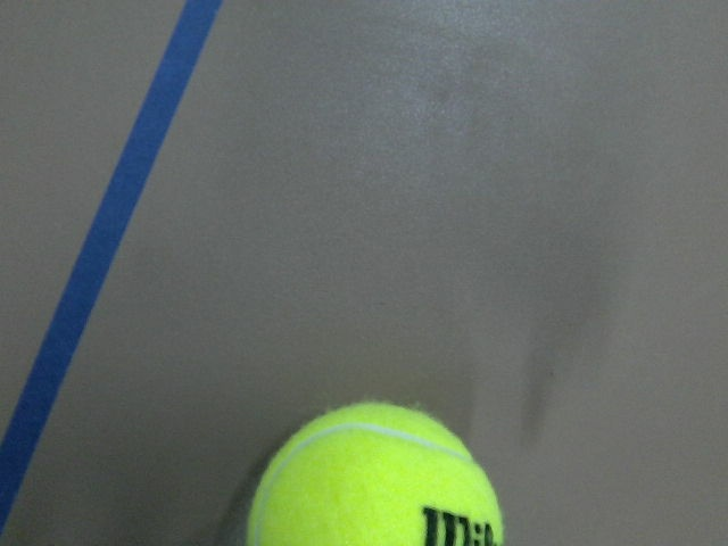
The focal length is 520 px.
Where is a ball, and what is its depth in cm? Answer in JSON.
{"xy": [375, 472], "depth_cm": 12.7}
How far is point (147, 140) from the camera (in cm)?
16.7
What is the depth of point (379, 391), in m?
0.178
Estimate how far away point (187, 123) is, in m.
0.168
